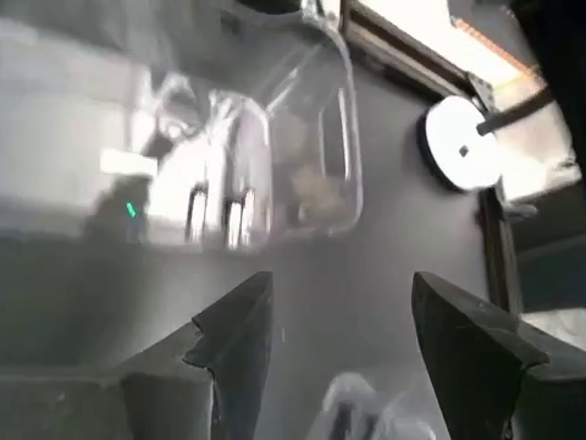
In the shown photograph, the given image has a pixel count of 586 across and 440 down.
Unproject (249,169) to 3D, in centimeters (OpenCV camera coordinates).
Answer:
(-3.9, -4.6, 36.2)

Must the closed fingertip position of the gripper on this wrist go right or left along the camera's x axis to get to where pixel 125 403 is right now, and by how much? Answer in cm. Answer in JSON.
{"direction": "left", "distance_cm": 2.8}

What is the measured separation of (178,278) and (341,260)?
0.163 metres

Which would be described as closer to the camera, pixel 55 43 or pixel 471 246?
pixel 55 43

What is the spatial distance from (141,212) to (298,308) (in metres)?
0.155

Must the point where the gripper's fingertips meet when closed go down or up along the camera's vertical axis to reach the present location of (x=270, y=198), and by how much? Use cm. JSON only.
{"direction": "up", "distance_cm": 3.9}

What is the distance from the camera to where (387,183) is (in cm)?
46.6

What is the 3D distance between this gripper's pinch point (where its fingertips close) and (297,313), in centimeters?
24.9

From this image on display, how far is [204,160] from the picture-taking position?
1.109 feet

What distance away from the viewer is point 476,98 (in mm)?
570

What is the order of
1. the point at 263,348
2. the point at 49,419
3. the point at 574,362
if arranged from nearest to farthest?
1. the point at 49,419
2. the point at 574,362
3. the point at 263,348

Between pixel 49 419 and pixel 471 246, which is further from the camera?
pixel 471 246

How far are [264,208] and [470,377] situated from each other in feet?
0.969

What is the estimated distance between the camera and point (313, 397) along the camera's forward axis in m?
0.333

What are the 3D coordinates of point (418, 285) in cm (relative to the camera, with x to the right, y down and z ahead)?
(3.3, 1.7, 10.3)

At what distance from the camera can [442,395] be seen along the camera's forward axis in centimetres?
8.6

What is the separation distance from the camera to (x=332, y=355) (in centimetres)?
35.7

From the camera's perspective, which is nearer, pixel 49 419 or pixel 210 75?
pixel 49 419

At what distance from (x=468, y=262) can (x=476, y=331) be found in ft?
1.593

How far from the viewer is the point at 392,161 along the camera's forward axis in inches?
19.02

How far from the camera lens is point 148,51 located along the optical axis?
0.336m

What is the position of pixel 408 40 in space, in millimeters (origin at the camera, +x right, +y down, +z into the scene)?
(156, -242, 530)

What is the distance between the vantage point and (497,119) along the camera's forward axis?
1.674 ft

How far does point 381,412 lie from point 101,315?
261 millimetres

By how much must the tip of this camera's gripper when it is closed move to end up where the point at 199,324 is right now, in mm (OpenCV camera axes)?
(-30, 0, -36)

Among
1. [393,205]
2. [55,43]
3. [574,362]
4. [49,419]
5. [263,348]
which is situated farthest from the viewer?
[393,205]

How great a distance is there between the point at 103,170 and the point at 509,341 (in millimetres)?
290
